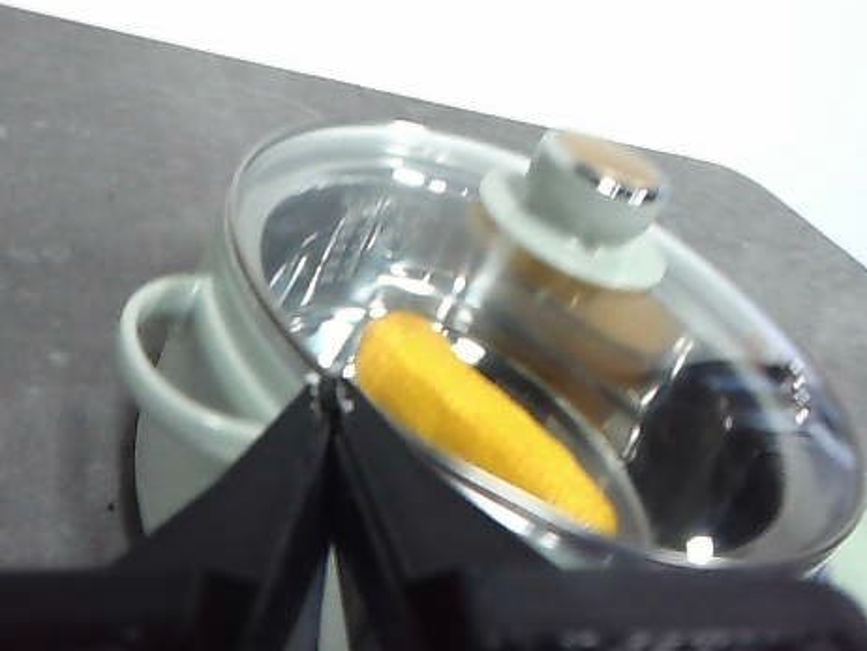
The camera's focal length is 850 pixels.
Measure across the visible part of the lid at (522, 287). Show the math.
Real size ≈ 23.7 cm
Edges: (281, 139), (861, 496)
Apparent size = √((861 - 281)² + (496 - 139)²) = 681 px
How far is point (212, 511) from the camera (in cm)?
8.9
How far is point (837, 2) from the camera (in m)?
0.938
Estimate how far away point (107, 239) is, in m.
0.493
